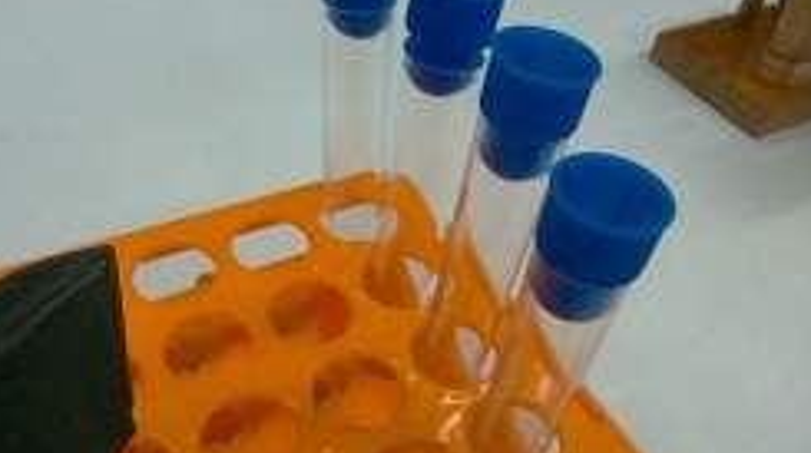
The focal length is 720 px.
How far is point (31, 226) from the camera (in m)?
0.23
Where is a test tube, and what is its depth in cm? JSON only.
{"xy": [607, 206], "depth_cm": 9.4}
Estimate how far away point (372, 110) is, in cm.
15.4
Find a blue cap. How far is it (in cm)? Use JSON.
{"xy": [544, 67], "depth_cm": 10.4}
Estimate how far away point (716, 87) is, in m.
0.31
